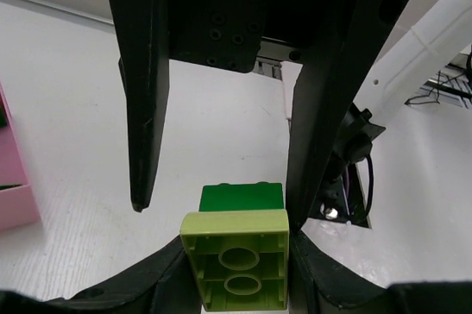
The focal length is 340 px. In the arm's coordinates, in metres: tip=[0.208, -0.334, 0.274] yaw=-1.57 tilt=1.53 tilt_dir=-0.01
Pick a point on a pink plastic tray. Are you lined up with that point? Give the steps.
Pink plastic tray: pixel (11, 207)
Where the gripper would land if it went straight down: (243, 229)
Gap right in the picture ≈ -0.183 m
Gap up in the picture ≈ 0.109 m
Picture right, in the arm's axes = (cos(yaw), sin(yaw)) = (cos(-1.57), sin(-1.57)) = (0.001, -1.000)
Picture up, in the arm's axes = (-sin(yaw), cos(yaw)) = (1.000, 0.001)
Move = gap right × picture right + gap up × picture up = -0.183 × (0.001, -1.000) + 0.109 × (1.000, 0.001) = (0.109, 0.183) m
New position = tip + move = (0.208, -0.334) + (0.109, 0.183) = (0.317, -0.151) m
Distance to move = √(0.109² + 0.183²) = 0.213 m
Lined up (within 0.02 m)? 0.213 ≥ 0.02, so no
